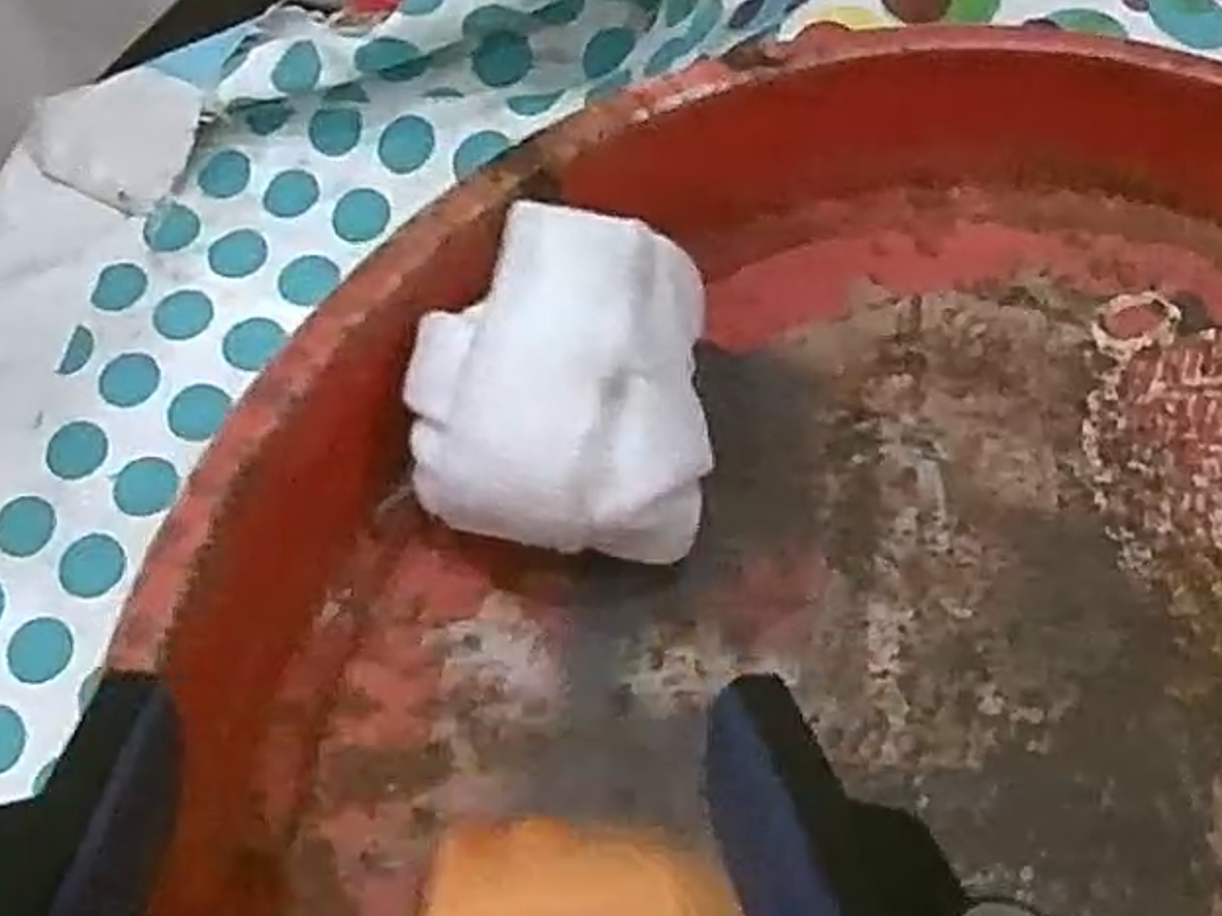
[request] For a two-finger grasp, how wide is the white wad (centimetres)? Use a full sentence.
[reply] For the white wad, the width is 4.8 cm.
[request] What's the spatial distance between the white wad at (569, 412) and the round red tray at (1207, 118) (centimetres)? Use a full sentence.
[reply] The segment joining the white wad and the round red tray has a length of 16.7 cm.
